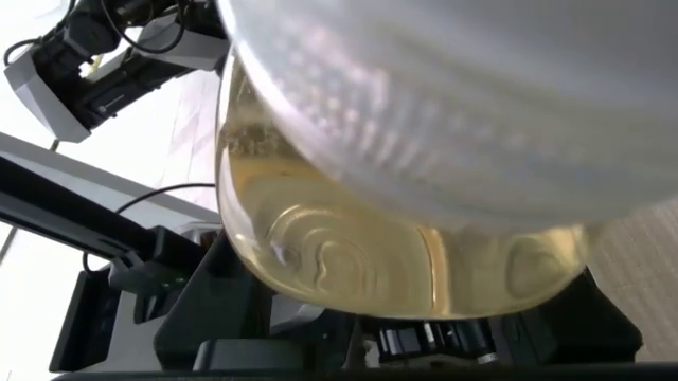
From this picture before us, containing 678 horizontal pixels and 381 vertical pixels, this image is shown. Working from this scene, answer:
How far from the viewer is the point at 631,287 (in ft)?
0.837

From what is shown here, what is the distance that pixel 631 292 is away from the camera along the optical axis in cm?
25.4

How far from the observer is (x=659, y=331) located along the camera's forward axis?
0.776 ft

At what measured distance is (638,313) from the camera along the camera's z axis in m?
0.247

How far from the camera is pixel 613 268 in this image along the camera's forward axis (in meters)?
0.266
